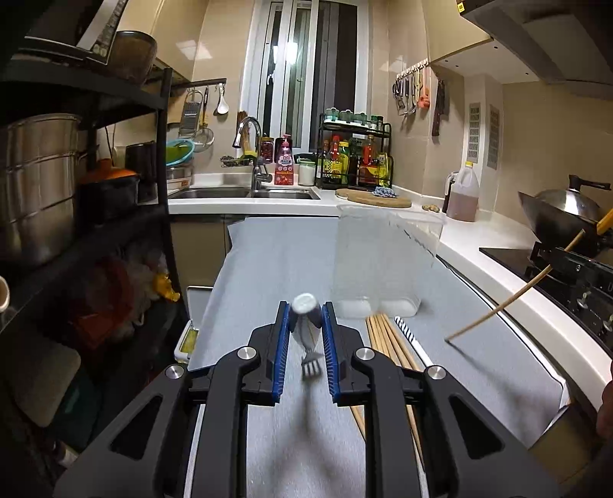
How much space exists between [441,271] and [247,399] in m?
0.52

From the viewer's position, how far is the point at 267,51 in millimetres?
1085

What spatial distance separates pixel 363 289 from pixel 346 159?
1014mm

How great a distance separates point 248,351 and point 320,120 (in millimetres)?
1373

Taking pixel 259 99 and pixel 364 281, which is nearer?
pixel 364 281

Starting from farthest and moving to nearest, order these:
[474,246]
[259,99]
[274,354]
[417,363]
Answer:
[259,99] → [474,246] → [417,363] → [274,354]

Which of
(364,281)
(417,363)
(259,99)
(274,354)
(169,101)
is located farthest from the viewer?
(259,99)

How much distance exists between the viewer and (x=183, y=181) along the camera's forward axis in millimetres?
1074

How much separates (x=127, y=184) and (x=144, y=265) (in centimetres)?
34.8

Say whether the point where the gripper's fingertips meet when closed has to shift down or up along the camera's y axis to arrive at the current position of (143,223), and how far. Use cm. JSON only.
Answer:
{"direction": "up", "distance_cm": 11.2}

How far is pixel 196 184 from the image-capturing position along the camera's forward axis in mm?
1224

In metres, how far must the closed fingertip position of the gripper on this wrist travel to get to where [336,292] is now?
0.19

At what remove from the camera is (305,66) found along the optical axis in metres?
1.13

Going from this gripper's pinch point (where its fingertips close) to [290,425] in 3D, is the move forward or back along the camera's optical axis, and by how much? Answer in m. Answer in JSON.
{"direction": "forward", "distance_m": 0.038}

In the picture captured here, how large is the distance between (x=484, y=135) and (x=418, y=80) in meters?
0.40

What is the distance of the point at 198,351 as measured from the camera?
9.78 inches

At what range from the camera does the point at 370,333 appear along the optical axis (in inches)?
11.45

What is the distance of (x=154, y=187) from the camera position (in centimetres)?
74.2

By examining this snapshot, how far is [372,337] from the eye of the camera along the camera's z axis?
0.28 meters

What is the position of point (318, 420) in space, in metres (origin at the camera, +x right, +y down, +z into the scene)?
(0.011, 0.158, 0.175)

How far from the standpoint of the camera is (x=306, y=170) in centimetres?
122.5

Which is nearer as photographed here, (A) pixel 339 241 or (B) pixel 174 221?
(A) pixel 339 241

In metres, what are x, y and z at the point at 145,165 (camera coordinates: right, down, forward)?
(-0.618, -0.320, 0.707)

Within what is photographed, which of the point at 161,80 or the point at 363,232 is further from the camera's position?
the point at 161,80

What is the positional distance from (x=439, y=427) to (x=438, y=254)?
22.42 inches

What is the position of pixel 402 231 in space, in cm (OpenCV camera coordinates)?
(12.2, -2.3, 28.3)

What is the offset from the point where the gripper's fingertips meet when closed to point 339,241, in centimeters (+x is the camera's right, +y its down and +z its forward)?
(4.1, -4.5, 15.9)
